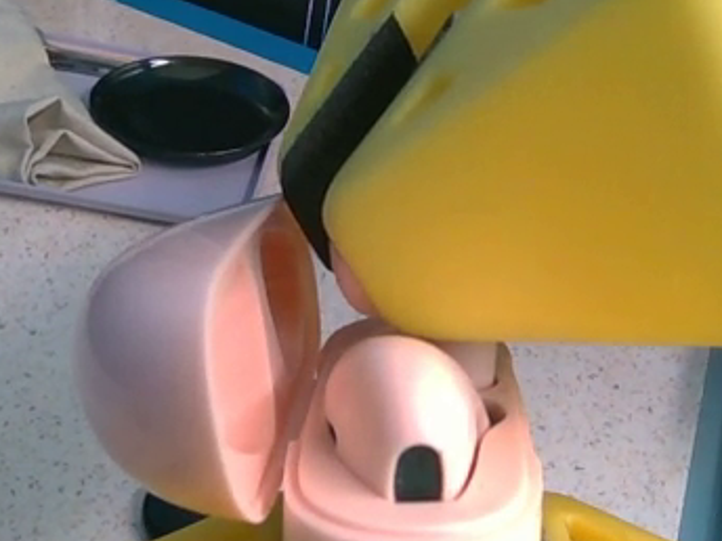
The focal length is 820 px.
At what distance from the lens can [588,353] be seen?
518 millimetres

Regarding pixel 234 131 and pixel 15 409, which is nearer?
pixel 15 409

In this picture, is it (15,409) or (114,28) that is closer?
(15,409)

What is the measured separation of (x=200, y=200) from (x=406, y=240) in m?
0.52

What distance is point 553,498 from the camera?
8.2 cm

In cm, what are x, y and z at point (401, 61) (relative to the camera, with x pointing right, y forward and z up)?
(0.4, 8.5, 2.2)

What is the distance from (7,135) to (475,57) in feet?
1.72

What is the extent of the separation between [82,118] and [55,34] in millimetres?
209

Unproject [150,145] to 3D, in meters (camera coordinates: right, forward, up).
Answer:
(-0.150, 0.589, 0.090)

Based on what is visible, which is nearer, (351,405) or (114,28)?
(351,405)

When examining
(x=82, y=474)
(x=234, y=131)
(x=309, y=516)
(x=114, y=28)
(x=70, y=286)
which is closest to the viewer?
(x=309, y=516)

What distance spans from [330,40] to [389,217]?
0.131 feet

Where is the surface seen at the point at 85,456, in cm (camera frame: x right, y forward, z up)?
(-13.3, 40.3, -8.9)

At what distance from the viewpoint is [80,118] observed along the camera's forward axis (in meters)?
0.54

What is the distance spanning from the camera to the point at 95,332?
6.2 centimetres

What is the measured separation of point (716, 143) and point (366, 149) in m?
0.03

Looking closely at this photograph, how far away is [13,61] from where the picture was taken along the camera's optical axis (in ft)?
2.05

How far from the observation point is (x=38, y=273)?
1.622 ft

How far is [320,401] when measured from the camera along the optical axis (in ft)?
0.22

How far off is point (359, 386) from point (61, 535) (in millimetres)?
352

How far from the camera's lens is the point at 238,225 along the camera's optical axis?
7.1 cm

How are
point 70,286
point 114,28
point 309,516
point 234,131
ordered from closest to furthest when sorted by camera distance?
1. point 309,516
2. point 70,286
3. point 234,131
4. point 114,28

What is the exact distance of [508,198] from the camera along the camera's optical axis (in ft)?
0.20
